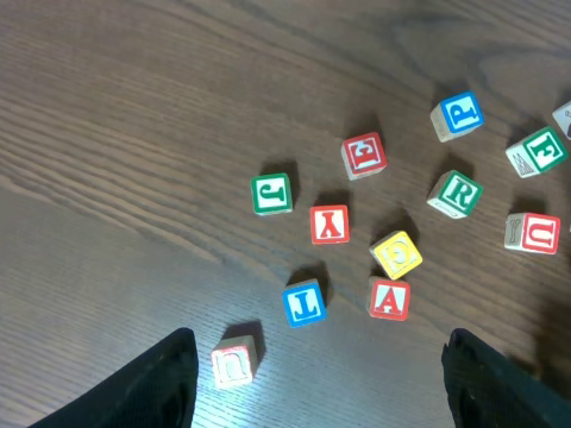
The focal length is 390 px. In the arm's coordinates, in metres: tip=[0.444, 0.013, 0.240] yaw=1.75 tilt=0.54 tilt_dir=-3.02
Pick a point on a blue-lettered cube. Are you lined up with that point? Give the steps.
Blue-lettered cube: at (303, 297)
Going straight down, the gripper lands at: (308, 274)
Error right in the picture ≈ -0.004 m
Error up in the picture ≈ -0.017 m
Picture right, in the arm's axes = (cos(yaw), sin(yaw)) = (cos(1.75), sin(1.75)) = (-0.178, 0.984)
Picture up, in the arm's axes = (-sin(yaw), cos(yaw)) = (-0.984, -0.178)
Move = error right * picture right + error up * picture up = -0.004 * (-0.178, 0.984) + (-0.017) * (-0.984, -0.178) = (0.017, -0.001) m
New position = tip + move = (0.444, 0.013) + (0.017, -0.001) = (0.461, 0.012) m
Length of the move = sqrt(0.017^2 + (-0.001)^2) = 0.017 m
Lined up (within 0.02 m)? 0.017 < 0.02, so yes
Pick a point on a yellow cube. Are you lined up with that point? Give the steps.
Yellow cube: at (395, 253)
Going straight down, the gripper lands at: (308, 274)
Error right in the picture ≈ 0.069 m
Error up in the picture ≈ 0.019 m
Picture right, in the arm's axes = (cos(yaw), sin(yaw)) = (cos(1.75), sin(1.75)) = (-0.178, 0.984)
Picture up, in the arm's axes = (-sin(yaw), cos(yaw)) = (-0.984, -0.178)
Move = error right * picture right + error up * picture up = 0.069 * (-0.178, 0.984) + 0.019 * (-0.984, -0.178) = (-0.031, 0.065) m
New position = tip + move = (0.444, 0.013) + (-0.031, 0.065) = (0.413, 0.078) m
Length of the move = sqrt((-0.031)^2 + 0.065^2) = 0.072 m
Lined up (within 0.02 m)? 0.072 >= 0.02, so no
